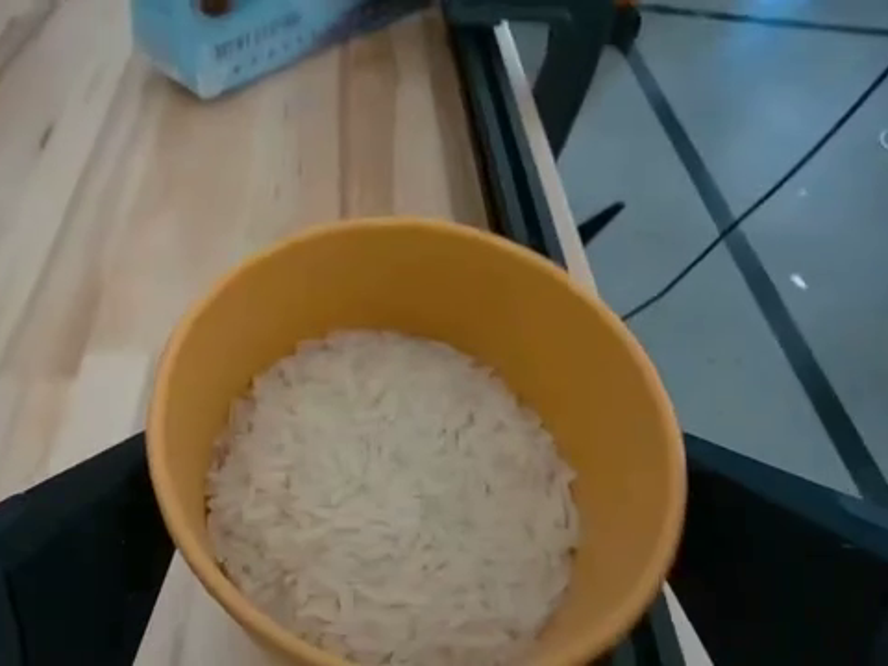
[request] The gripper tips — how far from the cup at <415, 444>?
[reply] 0.6 centimeters
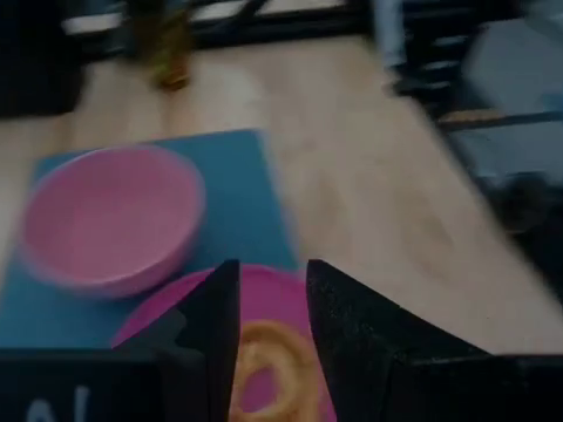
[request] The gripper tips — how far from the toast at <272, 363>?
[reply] 19.2 centimeters
